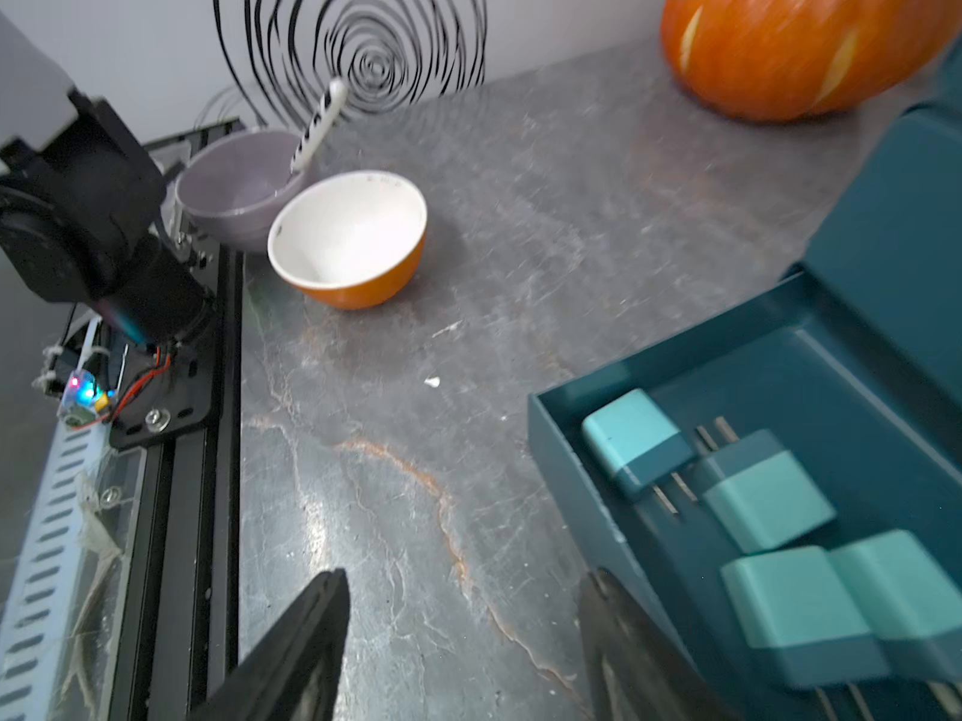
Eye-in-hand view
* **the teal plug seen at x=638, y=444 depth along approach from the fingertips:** 4.3 in
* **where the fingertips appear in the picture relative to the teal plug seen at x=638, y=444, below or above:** Below
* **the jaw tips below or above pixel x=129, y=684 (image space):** Above
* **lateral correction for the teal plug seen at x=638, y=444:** Right
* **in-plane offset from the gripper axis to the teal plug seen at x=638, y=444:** Right: 3.6 in, down: 1.8 in
